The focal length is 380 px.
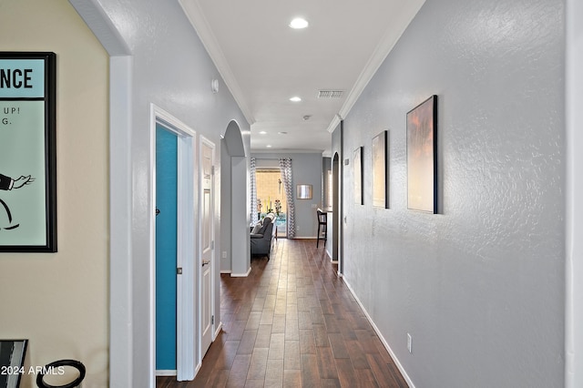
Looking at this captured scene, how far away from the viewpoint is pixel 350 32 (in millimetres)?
3133

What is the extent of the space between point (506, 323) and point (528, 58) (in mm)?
1000

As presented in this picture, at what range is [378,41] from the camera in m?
3.33

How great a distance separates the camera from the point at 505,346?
1.50 meters

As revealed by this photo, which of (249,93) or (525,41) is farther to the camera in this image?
(249,93)

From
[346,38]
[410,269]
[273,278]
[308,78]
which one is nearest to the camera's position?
[410,269]

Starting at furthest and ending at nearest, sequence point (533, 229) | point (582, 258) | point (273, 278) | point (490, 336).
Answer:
point (273, 278), point (490, 336), point (533, 229), point (582, 258)

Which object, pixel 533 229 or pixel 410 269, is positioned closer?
pixel 533 229

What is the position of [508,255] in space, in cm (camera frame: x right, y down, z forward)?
(85, 24, 148)

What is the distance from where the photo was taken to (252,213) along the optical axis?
11945 mm

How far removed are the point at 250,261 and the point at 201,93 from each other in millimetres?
4706

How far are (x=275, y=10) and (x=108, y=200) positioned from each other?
1.87m

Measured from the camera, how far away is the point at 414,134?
2568 mm

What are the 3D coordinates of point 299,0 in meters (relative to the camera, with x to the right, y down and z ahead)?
(0.05, -1.33, 2.61)

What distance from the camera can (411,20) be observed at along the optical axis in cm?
272

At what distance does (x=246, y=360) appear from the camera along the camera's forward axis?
3.23m

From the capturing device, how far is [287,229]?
1223 cm

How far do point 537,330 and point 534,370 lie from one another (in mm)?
148

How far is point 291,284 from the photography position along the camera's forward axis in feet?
19.6

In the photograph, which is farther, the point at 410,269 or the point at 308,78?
the point at 308,78

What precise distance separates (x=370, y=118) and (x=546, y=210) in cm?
305

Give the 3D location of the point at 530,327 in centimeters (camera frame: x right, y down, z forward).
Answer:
(84, 47, 133)

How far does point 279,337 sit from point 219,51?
2.80 m
